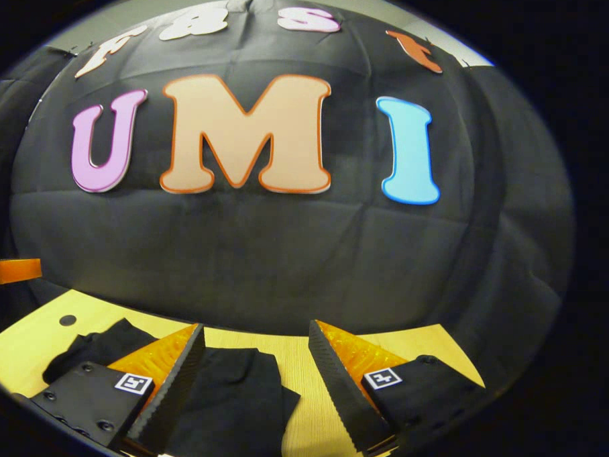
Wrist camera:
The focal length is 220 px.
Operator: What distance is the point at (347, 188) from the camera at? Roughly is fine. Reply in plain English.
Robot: Along the camera's viewing axis, the point at (347, 188) is 46 centimetres out.
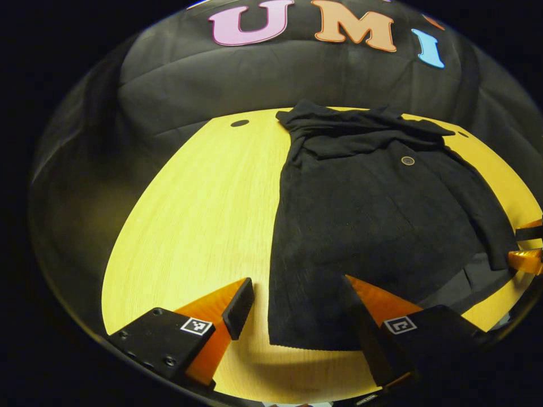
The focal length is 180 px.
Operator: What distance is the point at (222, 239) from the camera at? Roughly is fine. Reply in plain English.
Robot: Along the camera's viewing axis, the point at (222, 239) is 17 centimetres out.
